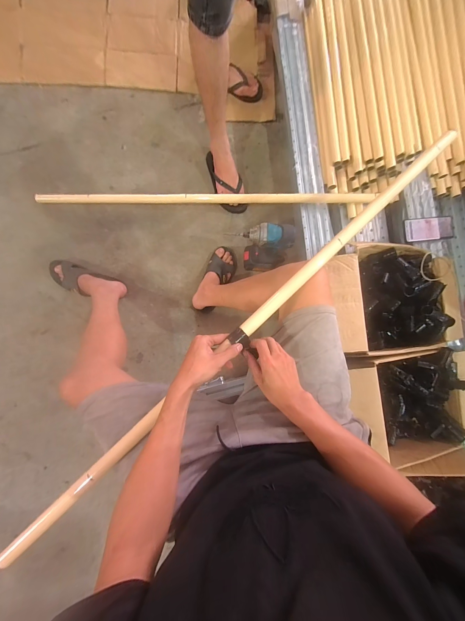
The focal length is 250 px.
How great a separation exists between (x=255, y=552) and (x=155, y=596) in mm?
103

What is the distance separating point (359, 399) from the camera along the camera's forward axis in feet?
2.074

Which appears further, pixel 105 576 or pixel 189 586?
pixel 105 576

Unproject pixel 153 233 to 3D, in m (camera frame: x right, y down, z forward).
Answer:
(-0.289, -0.274, 0.988)

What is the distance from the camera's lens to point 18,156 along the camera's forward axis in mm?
1004

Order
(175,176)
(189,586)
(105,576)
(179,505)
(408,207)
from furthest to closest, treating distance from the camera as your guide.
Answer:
(175,176) → (408,207) → (179,505) → (105,576) → (189,586)

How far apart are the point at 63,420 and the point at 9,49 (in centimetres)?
136.3

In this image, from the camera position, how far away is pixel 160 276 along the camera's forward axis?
0.963m

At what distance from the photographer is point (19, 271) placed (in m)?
0.959

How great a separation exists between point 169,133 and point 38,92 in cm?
49.8

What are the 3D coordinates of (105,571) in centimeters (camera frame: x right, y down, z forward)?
(-15.0, 31.0, 27.7)

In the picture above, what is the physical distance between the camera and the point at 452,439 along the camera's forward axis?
27.36 inches

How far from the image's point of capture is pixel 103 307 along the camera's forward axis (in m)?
0.760

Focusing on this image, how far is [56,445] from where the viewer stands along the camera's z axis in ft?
2.859

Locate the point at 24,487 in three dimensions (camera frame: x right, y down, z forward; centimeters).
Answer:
(-70.5, 60.6, 83.6)

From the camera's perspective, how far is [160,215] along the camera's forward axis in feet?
3.281

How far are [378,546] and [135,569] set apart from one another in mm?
276

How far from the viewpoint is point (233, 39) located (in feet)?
3.371

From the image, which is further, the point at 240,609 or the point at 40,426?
the point at 40,426

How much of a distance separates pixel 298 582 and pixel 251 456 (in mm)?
196

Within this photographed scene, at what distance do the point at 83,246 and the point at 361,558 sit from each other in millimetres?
1095

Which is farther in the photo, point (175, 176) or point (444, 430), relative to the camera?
point (175, 176)

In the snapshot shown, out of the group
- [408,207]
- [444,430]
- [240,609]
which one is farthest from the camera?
[408,207]
